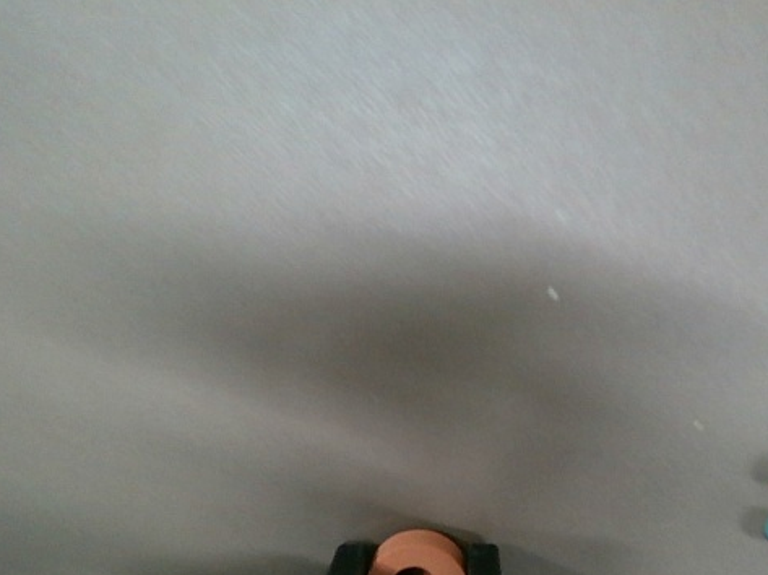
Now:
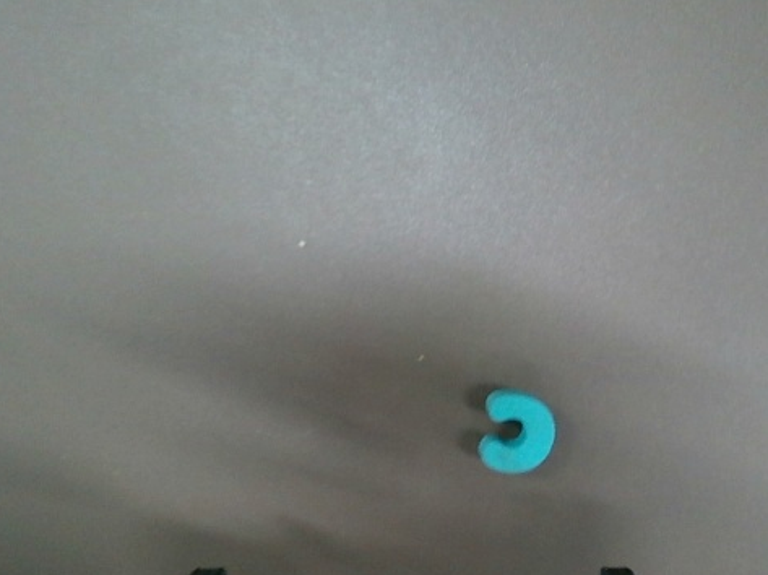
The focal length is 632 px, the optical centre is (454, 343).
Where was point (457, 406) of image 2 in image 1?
[741, 481]
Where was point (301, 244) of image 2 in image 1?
[551, 294]
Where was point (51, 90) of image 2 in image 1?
[236, 118]
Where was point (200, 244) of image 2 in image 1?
[423, 299]
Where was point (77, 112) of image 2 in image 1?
[268, 144]
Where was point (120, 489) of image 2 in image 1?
out of view
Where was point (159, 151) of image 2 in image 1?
[371, 186]
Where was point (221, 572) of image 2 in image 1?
on the gripper
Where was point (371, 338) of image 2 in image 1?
[636, 404]
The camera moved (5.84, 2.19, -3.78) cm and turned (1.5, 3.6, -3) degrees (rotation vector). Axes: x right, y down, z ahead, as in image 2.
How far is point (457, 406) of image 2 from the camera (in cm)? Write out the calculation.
Match in image 1: (741, 481)
Lens distortion: small
Corrected for the turn = (741, 481) rotated by (-1.5, -3.6, 3) degrees = (688, 508)
Shift in x = 688 - 457 = 231 px
Pixels from centre = 688 - 454 = 234 px
Depth = (focal length · move right - pixels from centre · move ahead) / shift = (632 · 5.84 - 234 · (-3.78)) / 231 = (3690.88 - (-884.52)) / 231 = 4575.4 / 231 = 19.8 cm
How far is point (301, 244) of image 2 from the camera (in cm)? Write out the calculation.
Match in image 1: (551, 294)
Lens distortion: small
Corrected for the turn = (551, 294) rotated by (-1.5, -3.6, 3) degrees = (513, 315)
Shift in x = 513 - 301 = 212 px
Pixels from centre = 513 - 454 = 59 px
Depth = (focal length · move right - pixels from centre · move ahead) / shift = (632 · 5.84 - 59 · (-3.78)) / 212 = (3690.88 - (-223.02)) / 212 = 3913.9 / 212 = 18.5 cm
